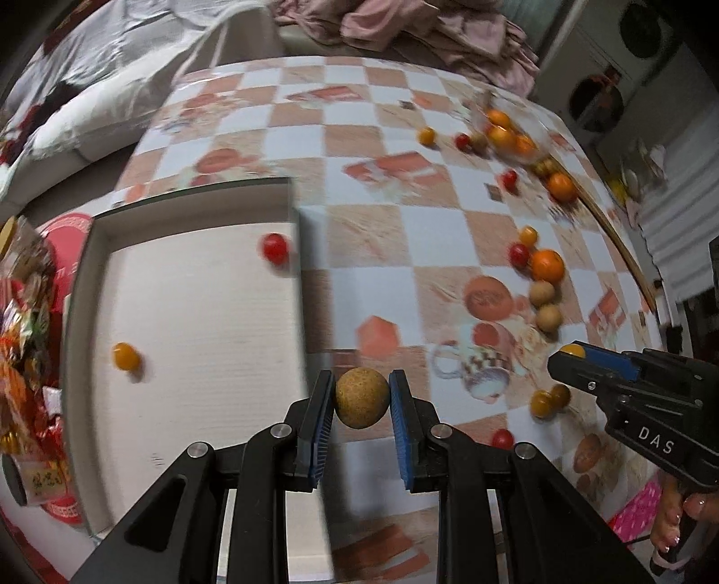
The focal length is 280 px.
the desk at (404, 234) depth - 9.0 inches
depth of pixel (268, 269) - 7.9 inches
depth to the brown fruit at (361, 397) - 4.1 inches
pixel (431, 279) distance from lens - 8.6 inches
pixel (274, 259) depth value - 7.6 inches
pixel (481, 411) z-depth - 7.5 inches
